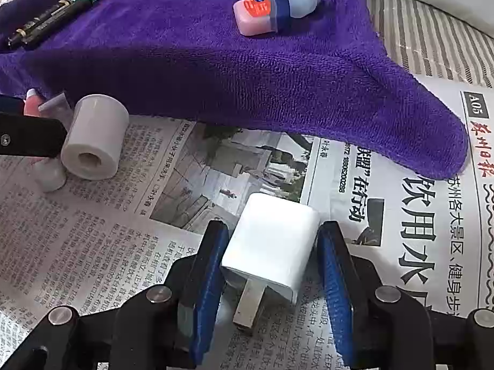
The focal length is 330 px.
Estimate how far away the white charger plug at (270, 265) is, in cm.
10.1
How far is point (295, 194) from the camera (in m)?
0.140
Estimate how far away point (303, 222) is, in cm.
10.6
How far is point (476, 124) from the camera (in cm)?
15.4
